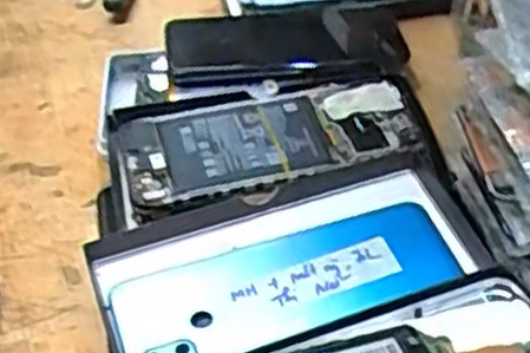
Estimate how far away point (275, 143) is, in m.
0.492
